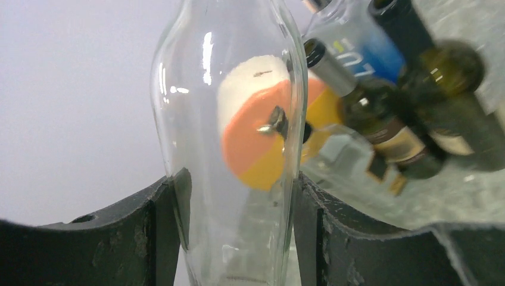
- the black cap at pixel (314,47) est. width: 0.8 in
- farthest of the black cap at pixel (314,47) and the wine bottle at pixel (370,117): The wine bottle
